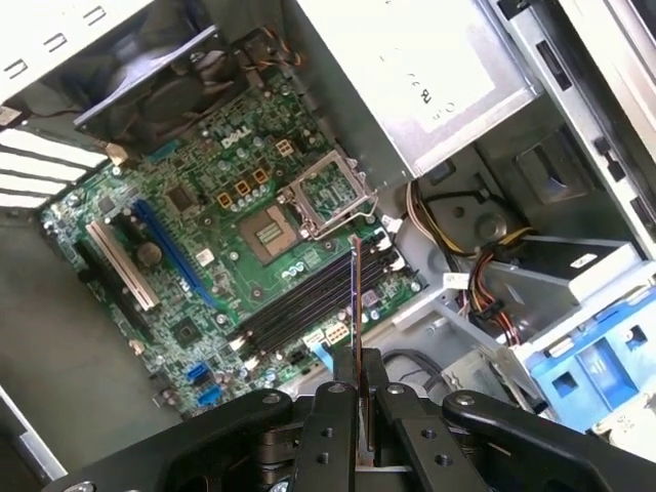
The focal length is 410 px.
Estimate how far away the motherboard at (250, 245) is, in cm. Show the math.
Physical size ≈ 24.7 cm
Edges: (121, 329), (361, 175)
Size in pixels = √((361 − 121)² + (329 − 175)²) = 285 px
Depth = focal length × physical size / size in pixels = 410 × 24.7 / 285 = 35.5 cm
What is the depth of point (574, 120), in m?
0.200
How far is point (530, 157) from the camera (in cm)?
21.2
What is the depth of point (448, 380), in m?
0.318
